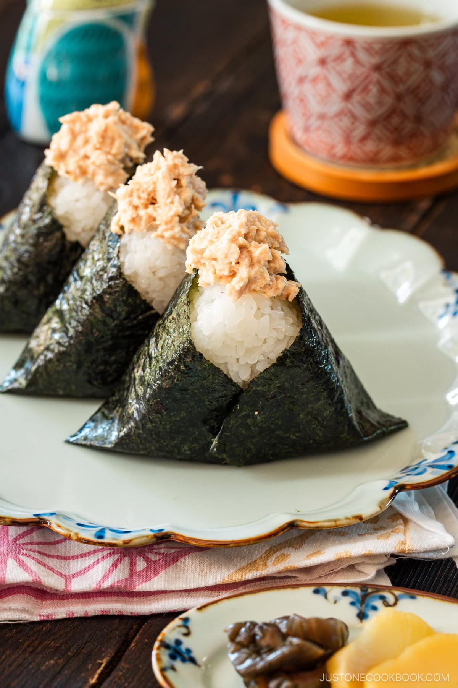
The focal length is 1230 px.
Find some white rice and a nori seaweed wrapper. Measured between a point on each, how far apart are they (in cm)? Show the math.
White rice: pixel (242, 330), depth ≈ 39.2 cm
Nori seaweed wrapper: pixel (235, 414), depth ≈ 40.5 cm
Offset across the image ≈ 2.8 cm
Depth offset = 40.5 − 39.2 = 1.3 cm
Distance = √(offset across the image² + depth offset²) = √(2.8² + 1.3²) = 3.1 cm
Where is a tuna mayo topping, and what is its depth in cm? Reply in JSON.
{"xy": [241, 255], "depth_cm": 38.2}
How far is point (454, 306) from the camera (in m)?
0.475
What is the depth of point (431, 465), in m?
0.397
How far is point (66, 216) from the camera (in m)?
0.462
